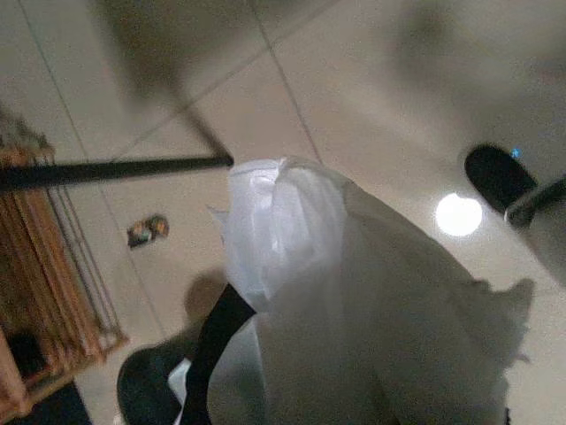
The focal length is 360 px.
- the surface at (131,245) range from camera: 825 mm
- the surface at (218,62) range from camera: 690 mm
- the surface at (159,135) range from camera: 785 mm
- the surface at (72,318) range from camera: 906 mm
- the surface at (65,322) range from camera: 924 mm
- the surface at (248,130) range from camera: 692 mm
